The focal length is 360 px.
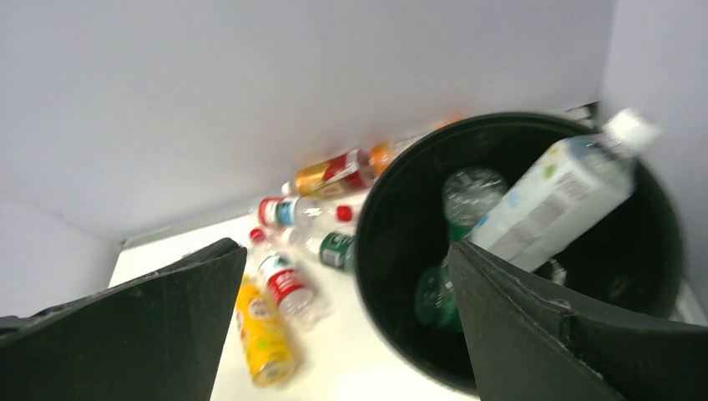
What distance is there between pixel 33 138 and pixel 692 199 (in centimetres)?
102.1

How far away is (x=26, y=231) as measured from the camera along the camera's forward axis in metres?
0.82

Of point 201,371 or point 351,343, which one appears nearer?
point 201,371

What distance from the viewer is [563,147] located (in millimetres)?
262

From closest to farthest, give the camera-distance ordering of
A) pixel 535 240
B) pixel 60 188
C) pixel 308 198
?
1. pixel 535 240
2. pixel 308 198
3. pixel 60 188

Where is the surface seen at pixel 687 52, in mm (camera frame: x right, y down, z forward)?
(340, -148, 361)

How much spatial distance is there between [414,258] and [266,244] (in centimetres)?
39.5

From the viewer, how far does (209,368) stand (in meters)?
0.12

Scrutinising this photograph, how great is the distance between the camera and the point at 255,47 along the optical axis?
0.52m

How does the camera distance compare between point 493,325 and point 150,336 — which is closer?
point 150,336

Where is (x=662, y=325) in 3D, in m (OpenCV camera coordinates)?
(0.054, 0.022, 0.062)

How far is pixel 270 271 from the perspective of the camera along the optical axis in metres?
0.63

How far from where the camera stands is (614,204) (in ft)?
0.82

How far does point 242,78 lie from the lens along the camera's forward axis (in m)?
0.56

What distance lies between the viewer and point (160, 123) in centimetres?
63.5

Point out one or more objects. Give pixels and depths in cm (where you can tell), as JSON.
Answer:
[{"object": "clear white-capped bottle", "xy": [554, 195]}, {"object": "bin", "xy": [501, 126], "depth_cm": 33.5}]

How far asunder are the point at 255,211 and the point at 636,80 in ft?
2.16

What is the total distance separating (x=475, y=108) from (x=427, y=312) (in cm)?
39.0
